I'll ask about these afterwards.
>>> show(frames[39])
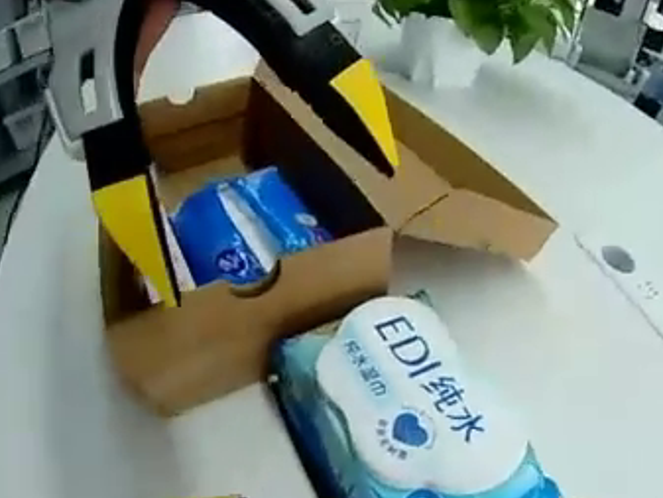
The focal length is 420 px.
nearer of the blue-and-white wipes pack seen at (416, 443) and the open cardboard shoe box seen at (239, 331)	blue-and-white wipes pack
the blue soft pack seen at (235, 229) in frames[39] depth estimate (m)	0.260
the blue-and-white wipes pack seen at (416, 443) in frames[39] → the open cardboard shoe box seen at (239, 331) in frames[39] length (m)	0.107
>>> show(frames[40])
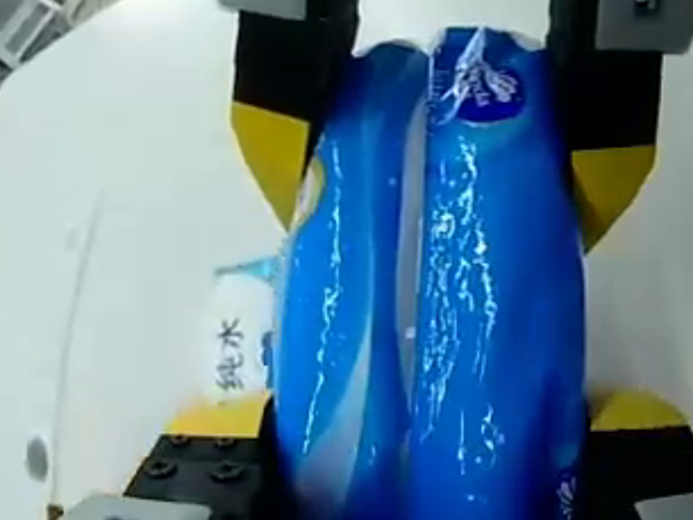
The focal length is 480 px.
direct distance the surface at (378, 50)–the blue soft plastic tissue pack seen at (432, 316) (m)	0.069
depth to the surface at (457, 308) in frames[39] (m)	0.291
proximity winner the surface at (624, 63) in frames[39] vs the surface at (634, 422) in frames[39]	surface at (634, 422) in frames[39]
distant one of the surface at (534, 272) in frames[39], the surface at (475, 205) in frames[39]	surface at (534, 272) in frames[39]
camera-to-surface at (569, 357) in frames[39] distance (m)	0.255
